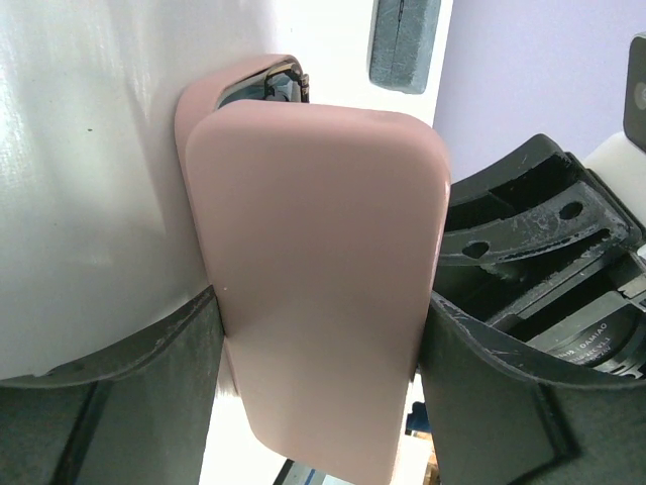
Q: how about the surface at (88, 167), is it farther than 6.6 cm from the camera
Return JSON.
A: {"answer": true}
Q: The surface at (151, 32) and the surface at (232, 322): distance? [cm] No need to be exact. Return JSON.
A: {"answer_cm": 9}
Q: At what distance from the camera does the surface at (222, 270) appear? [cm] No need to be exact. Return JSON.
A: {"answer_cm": 13}
